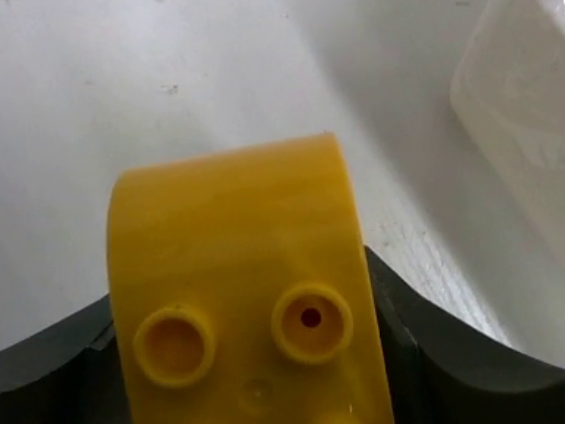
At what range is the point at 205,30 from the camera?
0.620 ft

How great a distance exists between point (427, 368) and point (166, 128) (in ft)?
0.44

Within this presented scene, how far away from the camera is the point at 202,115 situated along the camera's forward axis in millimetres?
188

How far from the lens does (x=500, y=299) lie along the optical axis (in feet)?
0.60

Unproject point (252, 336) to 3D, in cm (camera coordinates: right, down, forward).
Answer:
(-0.4, 1.6, 7.8)

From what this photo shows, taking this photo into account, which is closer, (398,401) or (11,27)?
(398,401)

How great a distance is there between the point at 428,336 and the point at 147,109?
0.13m

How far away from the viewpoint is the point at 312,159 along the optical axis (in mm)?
85

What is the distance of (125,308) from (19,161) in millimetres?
132

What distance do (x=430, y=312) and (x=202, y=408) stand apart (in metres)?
0.04

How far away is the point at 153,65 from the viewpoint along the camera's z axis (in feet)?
0.62

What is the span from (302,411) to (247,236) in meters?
0.02

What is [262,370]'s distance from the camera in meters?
0.08

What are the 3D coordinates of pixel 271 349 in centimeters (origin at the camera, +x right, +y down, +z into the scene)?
(-0.1, 1.8, 7.8)

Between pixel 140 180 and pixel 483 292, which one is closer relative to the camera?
pixel 140 180

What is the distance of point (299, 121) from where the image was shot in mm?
187

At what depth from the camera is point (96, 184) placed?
7.41 inches

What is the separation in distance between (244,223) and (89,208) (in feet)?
0.40

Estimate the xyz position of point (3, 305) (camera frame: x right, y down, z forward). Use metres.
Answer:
(-0.089, 0.030, 0.188)

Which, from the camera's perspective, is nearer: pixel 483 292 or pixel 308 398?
pixel 308 398

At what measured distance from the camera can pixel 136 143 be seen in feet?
0.62
